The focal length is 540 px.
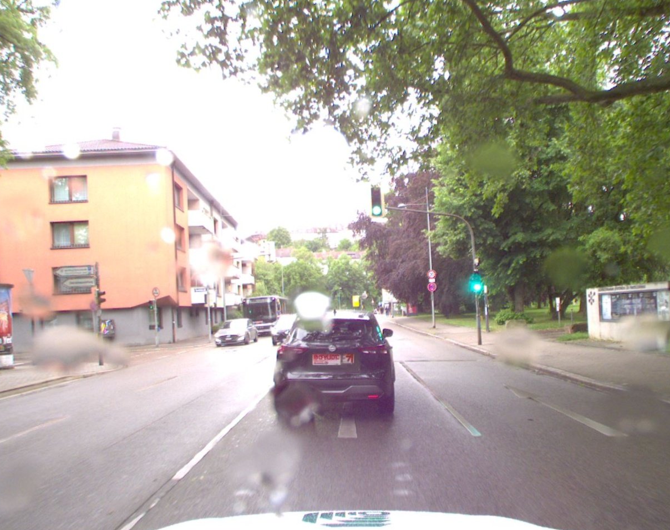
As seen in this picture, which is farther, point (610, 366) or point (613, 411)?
point (610, 366)

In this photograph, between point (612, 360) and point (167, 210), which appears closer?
point (612, 360)

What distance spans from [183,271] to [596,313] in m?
27.4

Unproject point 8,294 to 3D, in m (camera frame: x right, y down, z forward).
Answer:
(-12.38, 1.16, 20.48)

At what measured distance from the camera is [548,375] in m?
12.3

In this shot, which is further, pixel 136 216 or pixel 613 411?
pixel 136 216

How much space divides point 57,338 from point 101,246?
622 centimetres

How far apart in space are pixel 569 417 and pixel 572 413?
1.00 ft

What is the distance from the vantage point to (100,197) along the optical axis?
33423mm

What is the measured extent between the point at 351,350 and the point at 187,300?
104 feet

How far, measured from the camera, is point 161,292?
106 feet

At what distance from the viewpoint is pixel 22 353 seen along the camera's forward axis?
32.8 meters

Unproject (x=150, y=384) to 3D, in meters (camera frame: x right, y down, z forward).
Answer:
(-4.47, 2.89, 12.88)

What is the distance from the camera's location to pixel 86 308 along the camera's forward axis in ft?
108

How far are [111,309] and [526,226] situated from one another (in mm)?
25820

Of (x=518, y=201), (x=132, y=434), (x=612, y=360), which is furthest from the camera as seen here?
(x=518, y=201)

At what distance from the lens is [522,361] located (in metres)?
15.1

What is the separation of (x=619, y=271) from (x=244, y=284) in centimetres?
4721

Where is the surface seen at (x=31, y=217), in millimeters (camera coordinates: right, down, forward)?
(-18532, -2782, 33307)

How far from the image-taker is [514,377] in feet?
39.6

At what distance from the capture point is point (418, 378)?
1206 centimetres

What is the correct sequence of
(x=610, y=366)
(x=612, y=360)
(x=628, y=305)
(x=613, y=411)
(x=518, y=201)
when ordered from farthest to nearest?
(x=518, y=201), (x=628, y=305), (x=612, y=360), (x=610, y=366), (x=613, y=411)

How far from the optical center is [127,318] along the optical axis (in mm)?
33121
